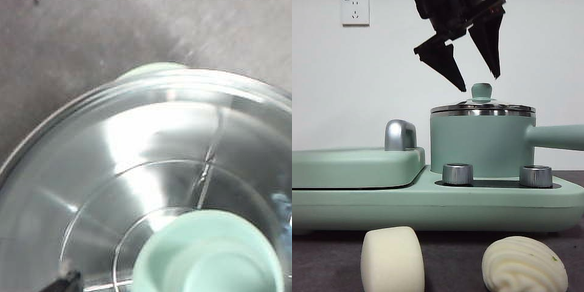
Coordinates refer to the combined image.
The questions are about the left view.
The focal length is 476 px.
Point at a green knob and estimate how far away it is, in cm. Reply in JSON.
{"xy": [211, 287], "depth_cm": 12.8}
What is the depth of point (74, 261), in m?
0.193
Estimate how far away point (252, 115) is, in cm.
18.9
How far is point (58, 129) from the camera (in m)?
0.170
